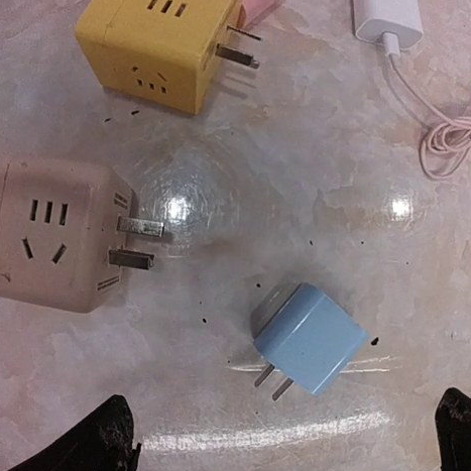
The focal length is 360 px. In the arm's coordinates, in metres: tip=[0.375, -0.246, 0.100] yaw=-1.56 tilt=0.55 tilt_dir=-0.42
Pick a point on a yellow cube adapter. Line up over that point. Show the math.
Yellow cube adapter: at (151, 47)
Going straight down, the gripper lands at: (241, 343)
Offset right in the image ~ -0.042 m
Offset up in the image ~ 0.127 m
Image right, in the arm's axes = (cos(yaw), sin(yaw)) = (cos(-1.56), sin(-1.56)) = (0.011, -1.000)
Image up, in the arm's axes = (-sin(yaw), cos(yaw)) = (1.000, 0.011)
Move = offset right * image right + offset up * image up = -0.042 * (0.011, -1.000) + 0.127 * (1.000, 0.011) = (0.127, 0.043) m
Goal = tip + move = (0.375, -0.246) + (0.127, 0.043) = (0.502, -0.203) m
Length of the move = sqrt(0.127**2 + 0.043**2) = 0.134 m
Lined up to begin with (within 0.02 m)? 0.134 >= 0.02, so no
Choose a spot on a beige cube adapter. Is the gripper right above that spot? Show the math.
Beige cube adapter: at (54, 224)
Going straight down, the gripper lands at: (241, 343)
Offset right in the image ~ -0.074 m
Offset up in the image ~ 0.059 m
Image right, in the arm's axes = (cos(yaw), sin(yaw)) = (cos(-1.56), sin(-1.56)) = (0.011, -1.000)
Image up, in the arm's axes = (-sin(yaw), cos(yaw)) = (1.000, 0.011)
Move = offset right * image right + offset up * image up = -0.074 * (0.011, -1.000) + 0.059 * (1.000, 0.011) = (0.058, 0.075) m
Goal = tip + move = (0.375, -0.246) + (0.058, 0.075) = (0.433, -0.171) m
Length of the move = sqrt(0.058**2 + 0.075**2) = 0.095 m
Lined up (within 0.02 m)? 0.095 >= 0.02, so no
